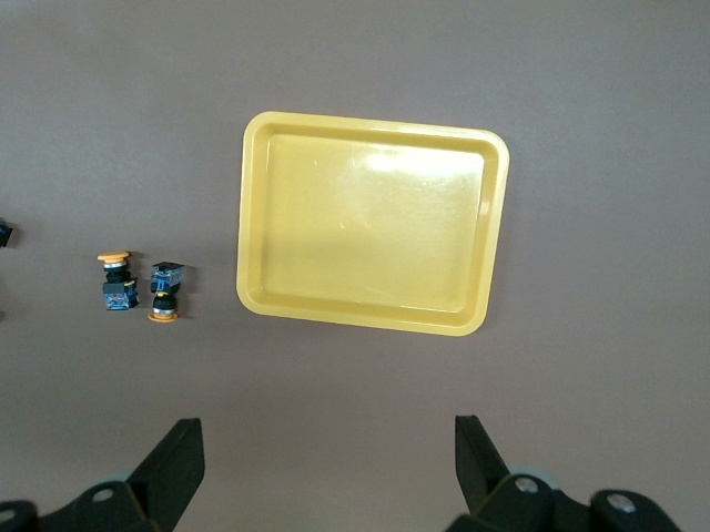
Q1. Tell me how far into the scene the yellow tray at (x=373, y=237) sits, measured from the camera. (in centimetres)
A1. 57.9 cm

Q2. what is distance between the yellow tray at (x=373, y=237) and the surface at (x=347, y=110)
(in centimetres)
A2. 16.9 cm

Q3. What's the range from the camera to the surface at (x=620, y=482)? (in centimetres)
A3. 60.9 cm

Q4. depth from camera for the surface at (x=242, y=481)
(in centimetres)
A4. 65.8 cm

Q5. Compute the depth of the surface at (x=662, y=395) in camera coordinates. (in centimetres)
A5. 58.3 cm

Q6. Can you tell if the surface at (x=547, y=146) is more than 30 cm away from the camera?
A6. Yes

